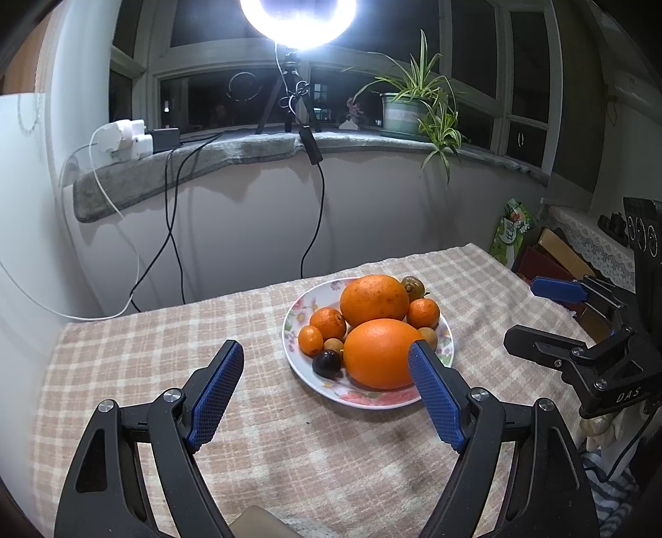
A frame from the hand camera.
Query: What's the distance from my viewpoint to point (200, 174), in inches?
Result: From the lens, point (200, 174) is about 14.0 inches away.
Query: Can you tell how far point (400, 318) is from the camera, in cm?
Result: The camera sees point (400, 318) at a depth of 24.4 centimeters.
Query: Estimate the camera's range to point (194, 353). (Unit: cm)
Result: The range from the camera to point (194, 353) is 24.7 centimeters.
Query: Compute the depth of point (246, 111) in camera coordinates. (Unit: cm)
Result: The estimated depth of point (246, 111) from the camera is 96.5 centimeters.
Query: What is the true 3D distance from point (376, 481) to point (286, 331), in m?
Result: A straight line from point (376, 481) to point (286, 331) would be 0.165 meters long.
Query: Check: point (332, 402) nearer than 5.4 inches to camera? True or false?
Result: false
